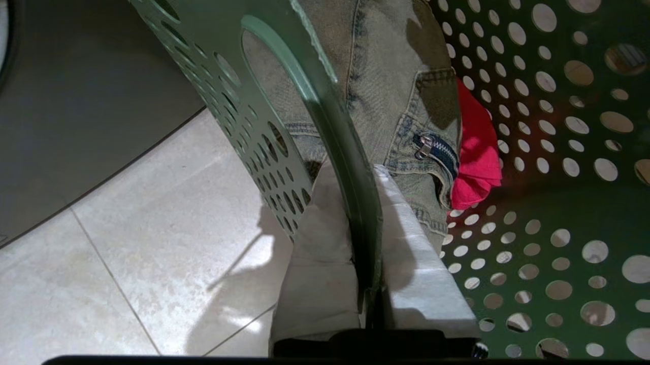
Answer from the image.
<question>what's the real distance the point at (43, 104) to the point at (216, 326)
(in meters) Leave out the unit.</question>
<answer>0.496</answer>
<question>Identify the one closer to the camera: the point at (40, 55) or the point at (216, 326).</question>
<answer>point at (40, 55)</answer>
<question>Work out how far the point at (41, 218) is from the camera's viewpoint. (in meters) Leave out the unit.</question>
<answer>0.674</answer>
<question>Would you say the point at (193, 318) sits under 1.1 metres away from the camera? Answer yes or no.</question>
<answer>yes</answer>
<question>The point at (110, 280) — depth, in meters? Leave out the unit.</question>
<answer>0.684</answer>
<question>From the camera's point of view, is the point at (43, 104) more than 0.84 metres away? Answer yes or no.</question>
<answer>no</answer>
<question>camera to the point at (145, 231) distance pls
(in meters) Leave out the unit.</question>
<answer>0.706</answer>
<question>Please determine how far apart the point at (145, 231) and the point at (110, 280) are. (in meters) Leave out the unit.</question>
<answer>0.119</answer>
